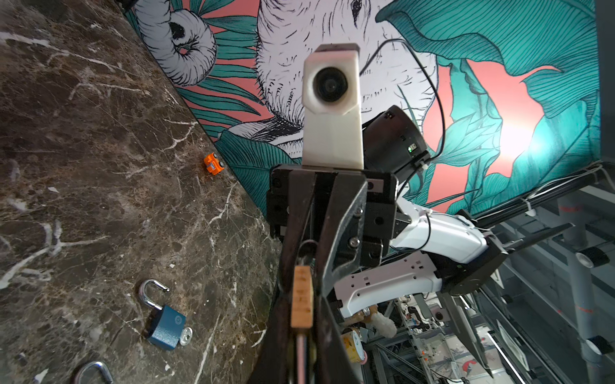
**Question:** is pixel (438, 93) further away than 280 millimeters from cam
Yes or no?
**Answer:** yes

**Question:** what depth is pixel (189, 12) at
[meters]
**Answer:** 0.550 meters

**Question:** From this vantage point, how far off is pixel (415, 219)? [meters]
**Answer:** 0.300 meters

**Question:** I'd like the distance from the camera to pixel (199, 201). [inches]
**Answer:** 17.0 inches

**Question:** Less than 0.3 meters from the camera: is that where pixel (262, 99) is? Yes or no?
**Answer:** no

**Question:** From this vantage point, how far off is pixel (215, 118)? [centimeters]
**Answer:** 63.9 centimeters

